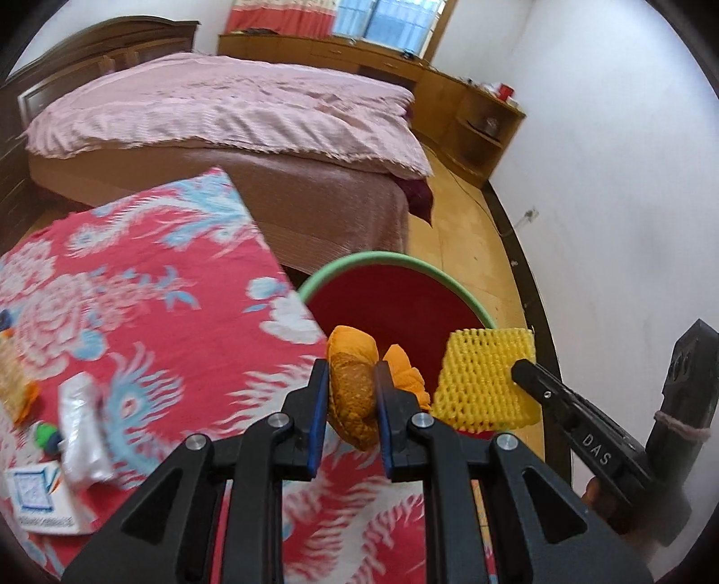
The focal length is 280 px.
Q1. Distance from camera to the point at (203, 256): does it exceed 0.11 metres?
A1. yes

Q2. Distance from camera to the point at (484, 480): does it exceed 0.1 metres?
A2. no

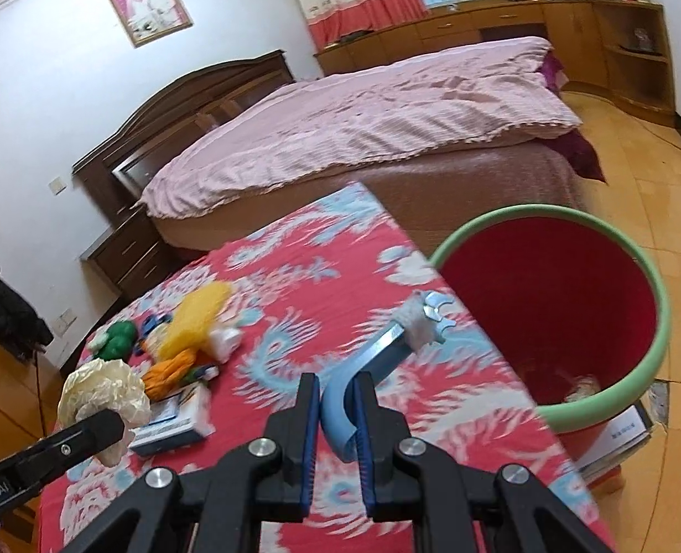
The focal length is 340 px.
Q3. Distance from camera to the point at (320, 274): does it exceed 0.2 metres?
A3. yes

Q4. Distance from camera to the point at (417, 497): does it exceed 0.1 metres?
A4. no

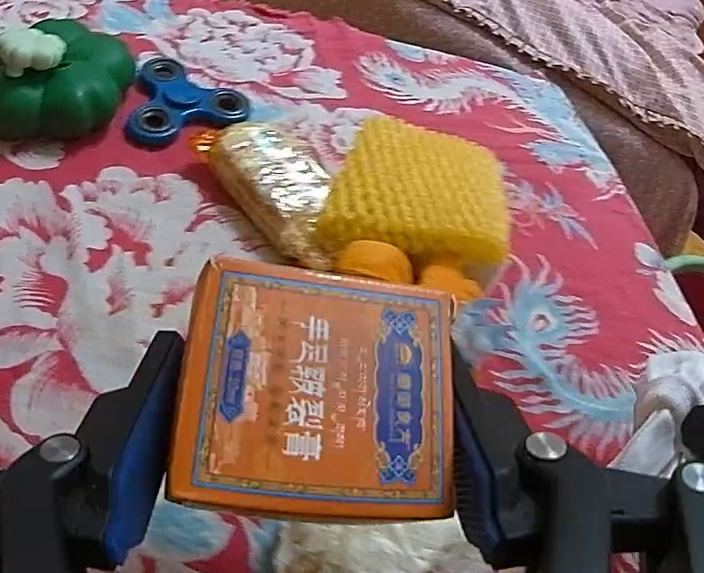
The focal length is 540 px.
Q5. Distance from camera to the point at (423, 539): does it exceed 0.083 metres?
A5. yes

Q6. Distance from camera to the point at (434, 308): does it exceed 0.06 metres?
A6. yes

